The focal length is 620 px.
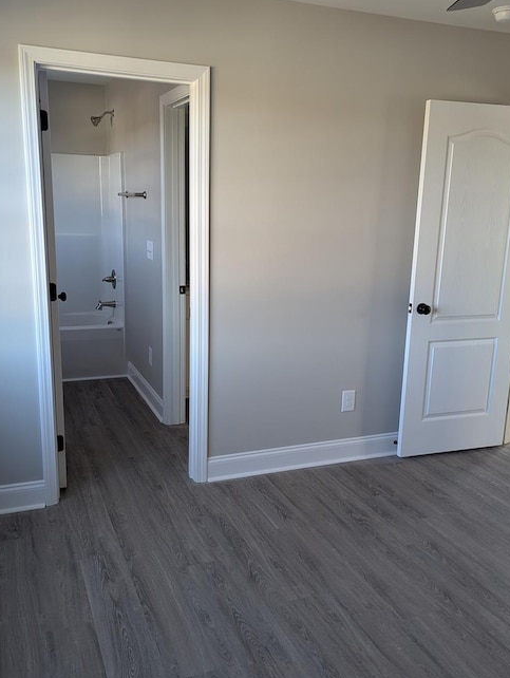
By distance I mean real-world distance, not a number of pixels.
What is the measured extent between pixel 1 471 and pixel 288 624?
5.29 feet

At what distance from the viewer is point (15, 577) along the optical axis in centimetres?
258

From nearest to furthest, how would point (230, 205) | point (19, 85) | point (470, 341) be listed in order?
point (19, 85)
point (230, 205)
point (470, 341)

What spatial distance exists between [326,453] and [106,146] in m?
3.80

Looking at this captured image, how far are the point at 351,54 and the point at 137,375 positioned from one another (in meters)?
2.94

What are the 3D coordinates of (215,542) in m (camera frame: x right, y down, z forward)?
(-0.18, 0.95, 2.89)

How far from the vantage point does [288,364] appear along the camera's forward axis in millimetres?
3561

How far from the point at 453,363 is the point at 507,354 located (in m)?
0.42

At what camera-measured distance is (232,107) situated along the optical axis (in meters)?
3.15

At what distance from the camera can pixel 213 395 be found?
3.42 m

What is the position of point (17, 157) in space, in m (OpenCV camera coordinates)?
(-1.06, -0.81, 2.79)

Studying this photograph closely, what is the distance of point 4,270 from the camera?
2860 millimetres

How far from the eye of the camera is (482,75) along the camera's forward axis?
3.66 metres

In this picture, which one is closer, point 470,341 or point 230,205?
point 230,205

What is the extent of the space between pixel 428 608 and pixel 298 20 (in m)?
2.85

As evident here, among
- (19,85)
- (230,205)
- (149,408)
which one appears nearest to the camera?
(19,85)

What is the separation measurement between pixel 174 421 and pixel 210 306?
131 centimetres

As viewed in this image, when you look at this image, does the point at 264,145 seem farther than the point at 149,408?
No

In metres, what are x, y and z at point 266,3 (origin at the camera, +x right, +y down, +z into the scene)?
(0.06, -1.68, 3.11)

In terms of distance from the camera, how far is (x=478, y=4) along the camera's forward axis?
2.03 metres

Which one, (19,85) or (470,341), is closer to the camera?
(19,85)

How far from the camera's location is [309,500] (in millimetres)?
3330

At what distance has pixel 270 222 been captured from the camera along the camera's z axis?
11.0 ft
